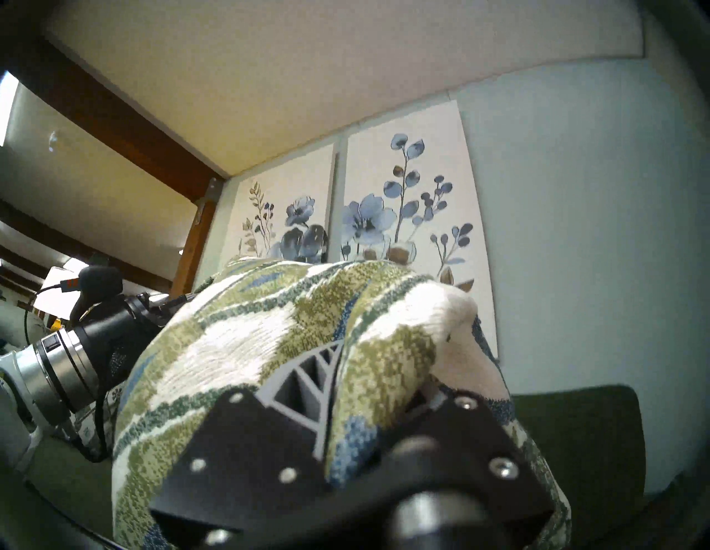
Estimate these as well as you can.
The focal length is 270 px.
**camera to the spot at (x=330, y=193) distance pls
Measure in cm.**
143.5 cm

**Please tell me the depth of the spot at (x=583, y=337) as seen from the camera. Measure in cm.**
72.5 cm

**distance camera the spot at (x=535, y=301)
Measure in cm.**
83.2 cm

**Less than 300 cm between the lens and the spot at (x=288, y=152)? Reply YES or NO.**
YES

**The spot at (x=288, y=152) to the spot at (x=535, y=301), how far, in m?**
1.749 m

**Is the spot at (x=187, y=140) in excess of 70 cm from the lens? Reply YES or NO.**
YES

